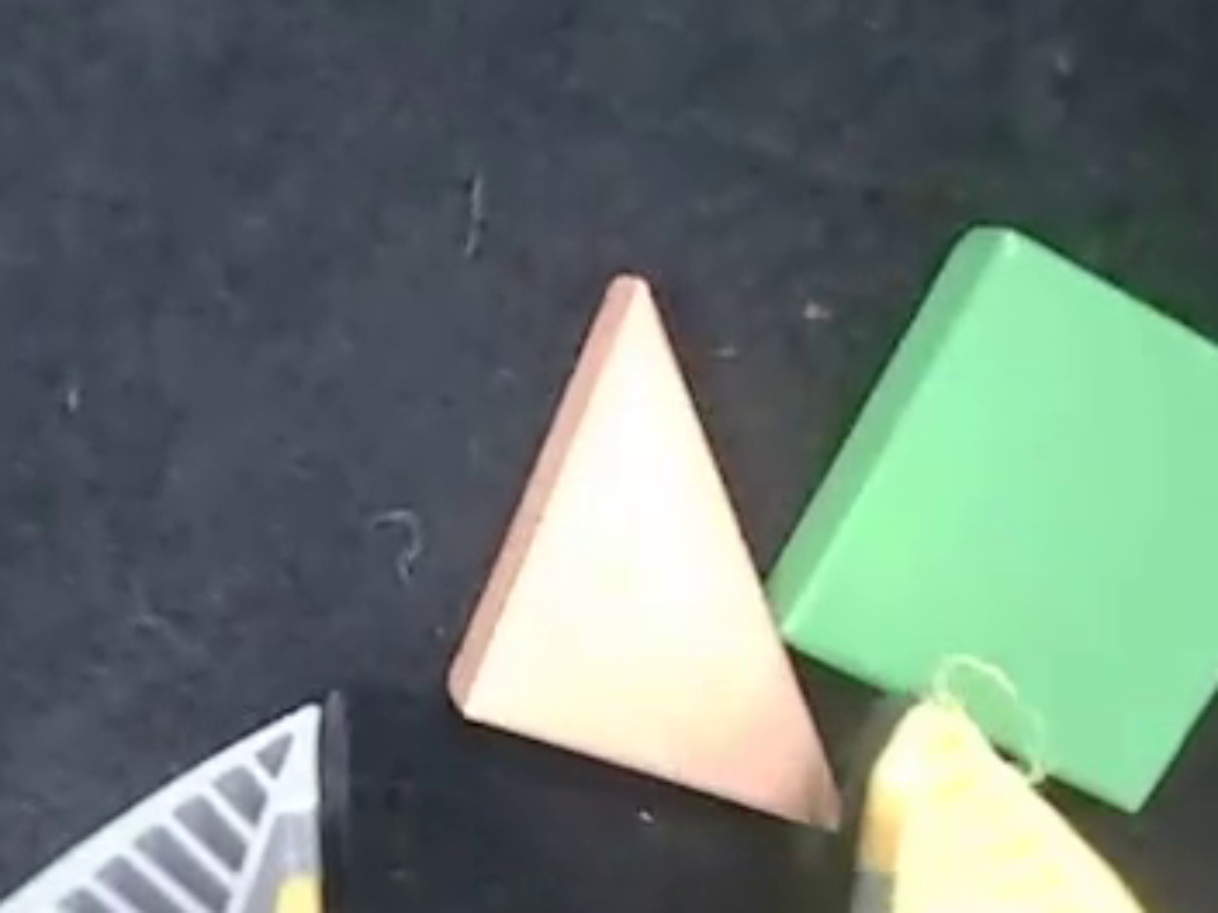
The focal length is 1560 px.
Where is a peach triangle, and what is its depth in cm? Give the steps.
Location: (634, 579)
Opposite edges: (456, 651), (745, 544)
Span in pixels = √((745 − 456)² + (651 − 544)²) = 308 px
Physical span ≈ 2.5 cm
Distance from the camera = focal length × physical span ÷ span in pixels = 1560 × 2.5 ÷ 308 = 12.7 cm
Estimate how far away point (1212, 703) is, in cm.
13.4
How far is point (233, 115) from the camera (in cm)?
12.1
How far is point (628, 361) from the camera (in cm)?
12.3
